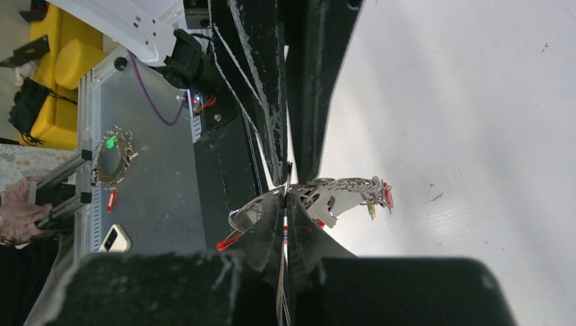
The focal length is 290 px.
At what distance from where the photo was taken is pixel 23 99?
210.1 centimetres

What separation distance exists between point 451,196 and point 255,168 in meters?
0.305

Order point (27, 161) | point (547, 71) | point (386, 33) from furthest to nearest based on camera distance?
point (27, 161) > point (386, 33) > point (547, 71)

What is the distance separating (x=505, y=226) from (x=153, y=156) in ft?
2.165

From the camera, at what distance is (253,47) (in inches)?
4.31

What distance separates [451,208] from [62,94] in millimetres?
2641

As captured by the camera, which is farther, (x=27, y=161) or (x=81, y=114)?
(x=27, y=161)

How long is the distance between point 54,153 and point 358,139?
2.597m

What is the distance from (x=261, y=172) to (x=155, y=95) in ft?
1.296

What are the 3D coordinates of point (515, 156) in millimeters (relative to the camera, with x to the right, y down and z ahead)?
(264, -11, 337)

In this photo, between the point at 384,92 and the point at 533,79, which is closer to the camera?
the point at 533,79

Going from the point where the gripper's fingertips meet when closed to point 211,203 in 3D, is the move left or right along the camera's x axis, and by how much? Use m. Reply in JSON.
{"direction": "left", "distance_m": 0.143}

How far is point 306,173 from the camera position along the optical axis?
13.8 centimetres

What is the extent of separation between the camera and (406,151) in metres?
0.398

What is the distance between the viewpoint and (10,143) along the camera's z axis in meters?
2.115

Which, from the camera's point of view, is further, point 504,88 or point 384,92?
point 384,92

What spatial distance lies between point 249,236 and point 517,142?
1.237 feet

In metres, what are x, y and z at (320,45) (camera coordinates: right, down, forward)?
(0.013, -0.046, 0.113)

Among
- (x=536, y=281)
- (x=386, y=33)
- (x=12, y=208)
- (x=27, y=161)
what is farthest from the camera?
(x=27, y=161)

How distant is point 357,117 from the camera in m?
0.444

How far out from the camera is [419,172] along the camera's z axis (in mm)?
385

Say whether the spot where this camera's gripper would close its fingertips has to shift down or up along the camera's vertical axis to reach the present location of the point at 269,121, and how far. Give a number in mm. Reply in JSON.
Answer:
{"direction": "up", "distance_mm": 36}

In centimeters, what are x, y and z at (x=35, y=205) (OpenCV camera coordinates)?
(-75.1, 11.8, 86.2)

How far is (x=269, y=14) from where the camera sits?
10.4cm

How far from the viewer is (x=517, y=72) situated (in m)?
0.353

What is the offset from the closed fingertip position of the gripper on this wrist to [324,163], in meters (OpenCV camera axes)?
(0.057, -0.021, 0.306)

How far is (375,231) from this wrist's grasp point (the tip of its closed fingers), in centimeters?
28.4
